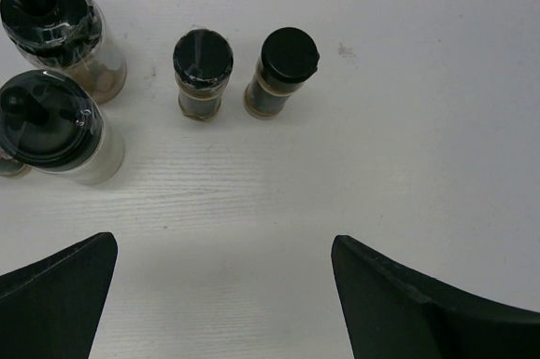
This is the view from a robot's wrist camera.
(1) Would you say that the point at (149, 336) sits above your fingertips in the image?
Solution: No.
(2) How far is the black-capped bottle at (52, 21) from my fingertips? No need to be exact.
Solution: 7 inches.
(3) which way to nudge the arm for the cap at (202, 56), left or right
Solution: Left.
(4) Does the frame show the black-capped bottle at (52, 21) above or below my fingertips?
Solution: Above.
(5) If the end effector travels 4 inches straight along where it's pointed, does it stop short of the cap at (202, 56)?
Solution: Yes.
